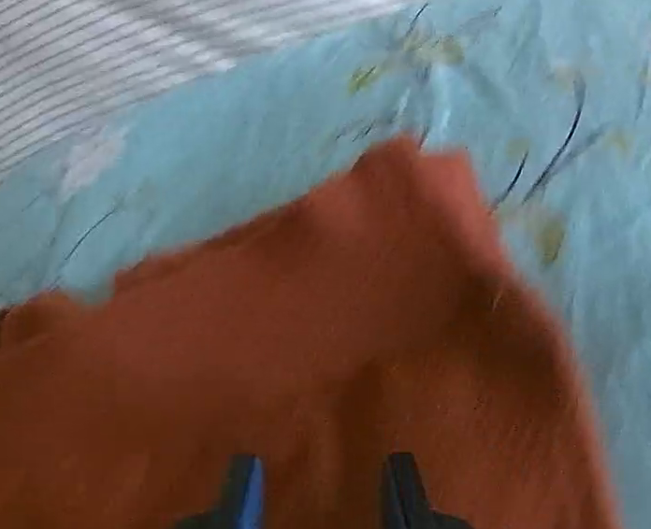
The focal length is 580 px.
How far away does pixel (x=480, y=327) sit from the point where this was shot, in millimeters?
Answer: approx. 164 millimeters
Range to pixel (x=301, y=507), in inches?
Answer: approx. 6.1 inches
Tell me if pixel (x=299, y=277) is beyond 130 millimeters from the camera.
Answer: yes
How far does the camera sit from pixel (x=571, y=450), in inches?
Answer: approx. 5.1 inches
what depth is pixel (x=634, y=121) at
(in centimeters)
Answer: approx. 19.2 centimeters
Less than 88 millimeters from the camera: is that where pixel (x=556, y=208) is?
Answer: no
